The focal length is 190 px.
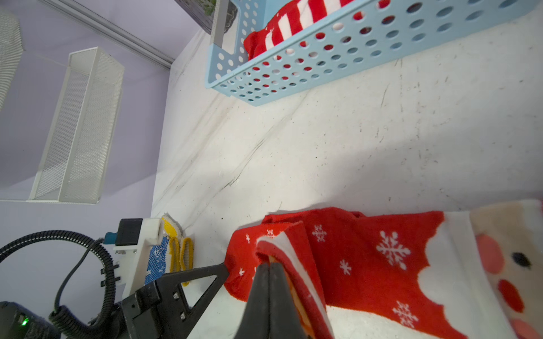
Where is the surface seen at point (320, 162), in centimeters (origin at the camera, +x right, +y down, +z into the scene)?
(5.9, -0.4, 21.4)

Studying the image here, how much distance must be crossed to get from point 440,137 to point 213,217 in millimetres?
316

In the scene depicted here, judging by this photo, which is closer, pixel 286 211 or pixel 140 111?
pixel 286 211

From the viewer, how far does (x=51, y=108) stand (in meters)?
0.455

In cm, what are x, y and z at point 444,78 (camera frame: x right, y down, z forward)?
(14.2, -6.5, 15.2)

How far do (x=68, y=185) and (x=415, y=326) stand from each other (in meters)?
0.541

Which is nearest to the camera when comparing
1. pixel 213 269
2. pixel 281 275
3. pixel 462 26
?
pixel 281 275

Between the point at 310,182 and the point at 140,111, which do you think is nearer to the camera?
the point at 310,182

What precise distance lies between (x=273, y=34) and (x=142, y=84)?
560mm

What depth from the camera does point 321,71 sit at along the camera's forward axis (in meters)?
0.203

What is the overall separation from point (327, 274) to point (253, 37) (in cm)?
31.1

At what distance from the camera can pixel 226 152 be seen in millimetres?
346

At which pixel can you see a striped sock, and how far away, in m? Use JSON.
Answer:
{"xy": [288, 26], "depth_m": 0.238}

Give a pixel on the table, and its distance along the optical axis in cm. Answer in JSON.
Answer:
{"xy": [323, 146], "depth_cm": 21.5}

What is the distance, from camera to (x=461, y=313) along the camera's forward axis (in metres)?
0.123

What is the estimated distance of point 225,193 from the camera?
1.067ft

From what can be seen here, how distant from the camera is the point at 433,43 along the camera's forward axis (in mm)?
158

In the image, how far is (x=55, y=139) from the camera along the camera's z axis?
0.443 metres

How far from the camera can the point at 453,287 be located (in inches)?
4.98
